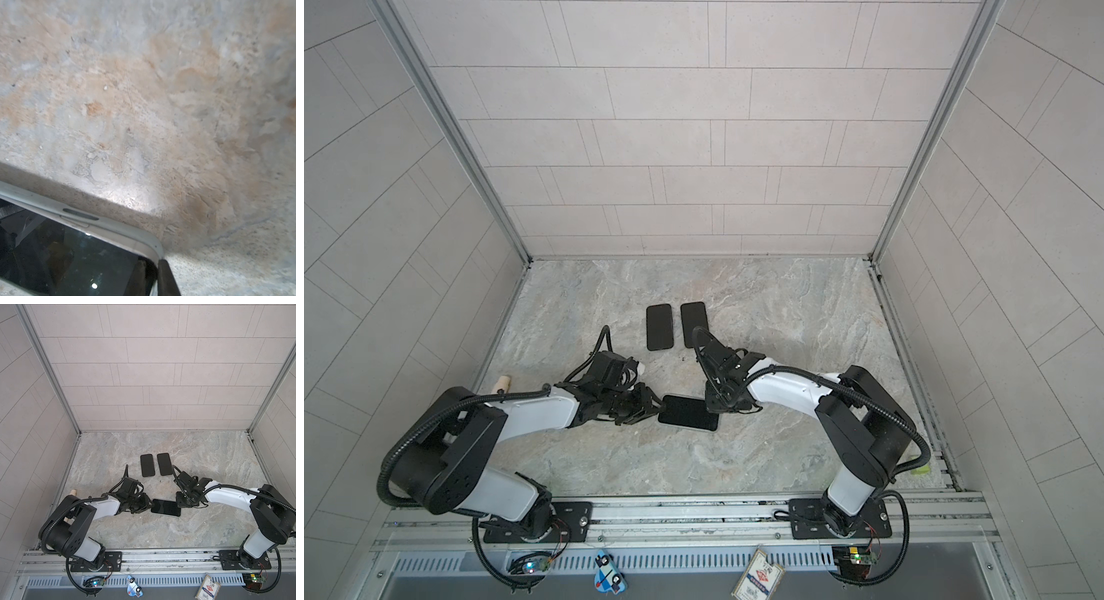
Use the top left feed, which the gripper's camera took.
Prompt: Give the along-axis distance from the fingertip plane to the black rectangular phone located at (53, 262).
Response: 1.9 centimeters.

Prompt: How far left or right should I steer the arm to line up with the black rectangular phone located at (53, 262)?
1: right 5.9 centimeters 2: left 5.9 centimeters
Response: 2

